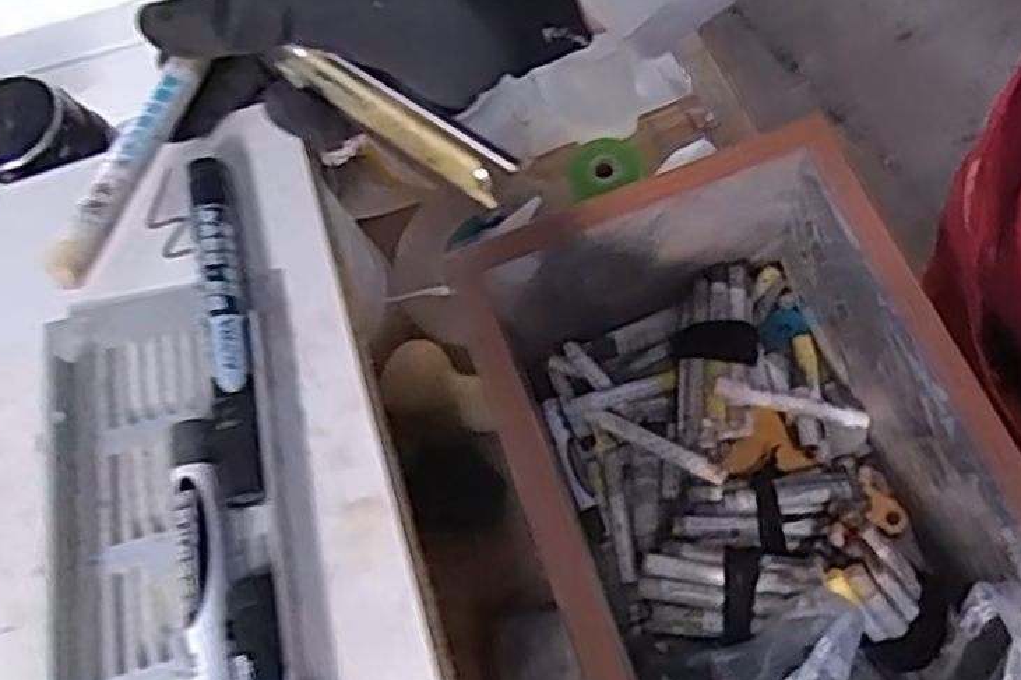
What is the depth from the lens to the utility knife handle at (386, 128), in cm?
34.9
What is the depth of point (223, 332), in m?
0.302
